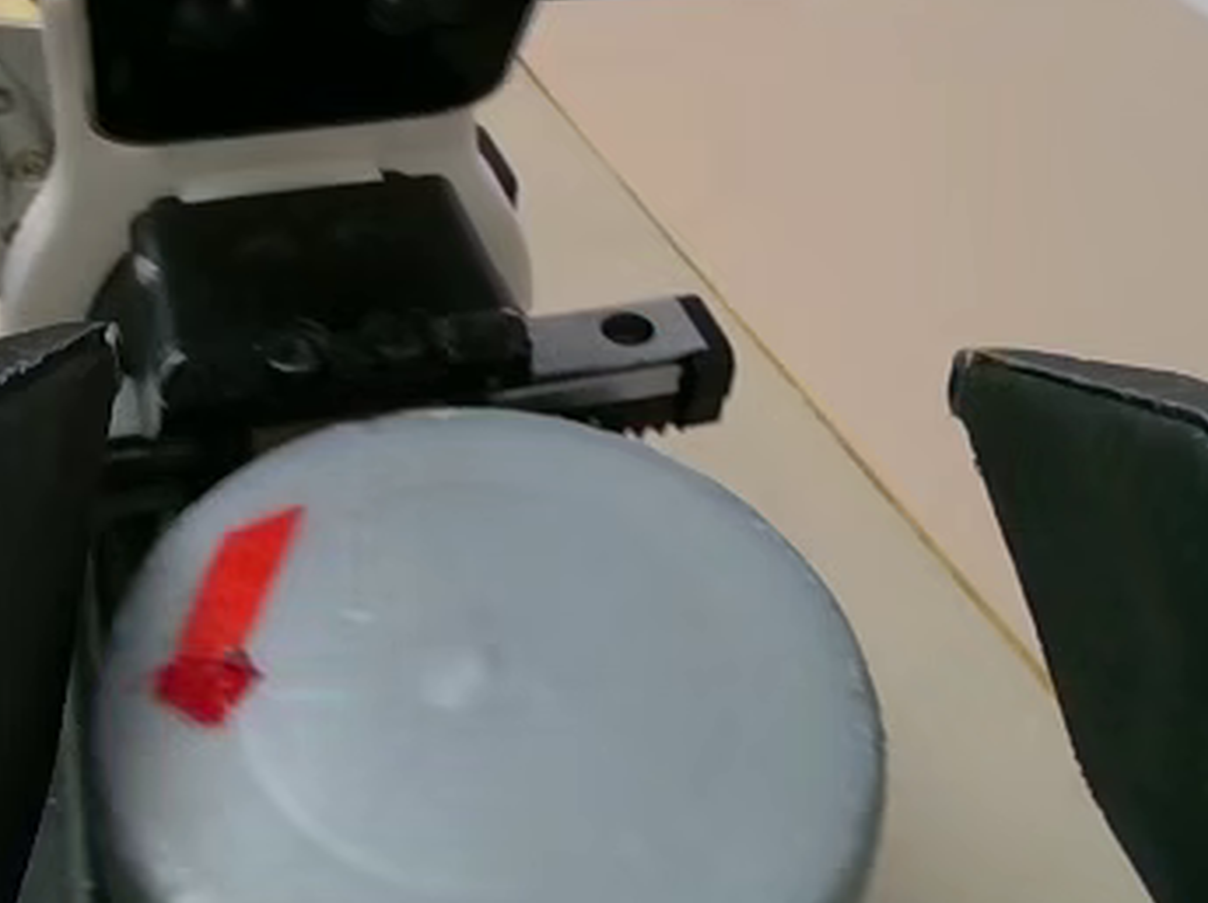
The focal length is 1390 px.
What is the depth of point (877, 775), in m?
0.09
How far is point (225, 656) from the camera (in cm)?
8.9
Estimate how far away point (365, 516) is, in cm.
9.8
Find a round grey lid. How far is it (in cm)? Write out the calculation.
Position in the image: (467, 673)
Opposite edges: (141, 581), (870, 851)
Span in the image = √((870 − 141)² + (851 − 581)²) = 777 px
True span ≈ 4.9 cm
Depth = focal length × true span ÷ span in the image = 1390 × 4.9 ÷ 777 = 8.8 cm
